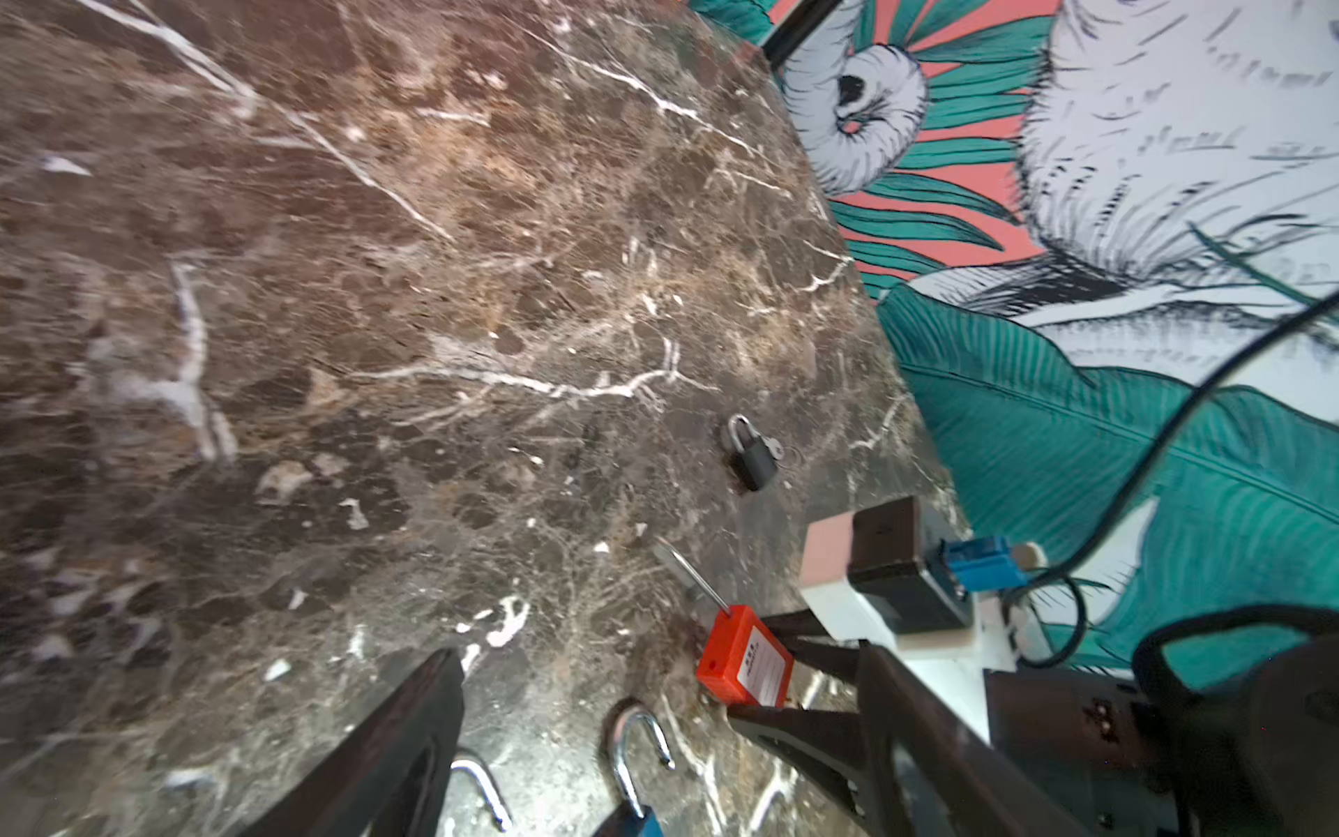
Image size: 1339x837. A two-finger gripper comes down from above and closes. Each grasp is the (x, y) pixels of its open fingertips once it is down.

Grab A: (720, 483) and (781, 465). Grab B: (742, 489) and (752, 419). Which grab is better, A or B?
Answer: A

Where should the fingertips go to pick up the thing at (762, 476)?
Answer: [[718, 474], [777, 442]]

